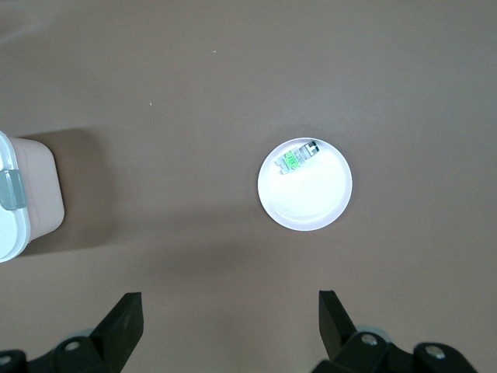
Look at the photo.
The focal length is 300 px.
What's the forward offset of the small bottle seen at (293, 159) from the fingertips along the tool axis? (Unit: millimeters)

Roughly 421 mm ahead of the tips.

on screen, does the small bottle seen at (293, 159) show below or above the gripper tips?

In the frame, the small bottle seen at (293, 159) is above the gripper tips.

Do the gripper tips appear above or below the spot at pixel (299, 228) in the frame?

The gripper tips appear below the spot at pixel (299, 228) in the frame.

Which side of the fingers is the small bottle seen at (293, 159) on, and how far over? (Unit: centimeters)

My estimate is 9.8 cm right.

